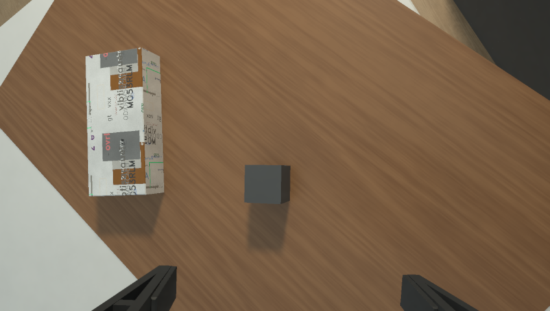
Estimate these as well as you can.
Roughly how far is the cube @ <267, 184> from the box @ <124, 123> in the actual scene, in cm? Leave out the unit. 17.0
What is the depth value of the spot at pixel <376, 138>, in cm? Leave out the unit. 34.6
Depth of the spot at pixel <133, 269> minus depth of the spot at pixel <336, 68>, in cm? Leave out the unit. 5.8
camera distance: the cube @ <267, 184> less than the spot at pixel <68, 284>? yes
depth from camera for the box @ <124, 123>
Answer in cm. Leave out the unit. 38.5
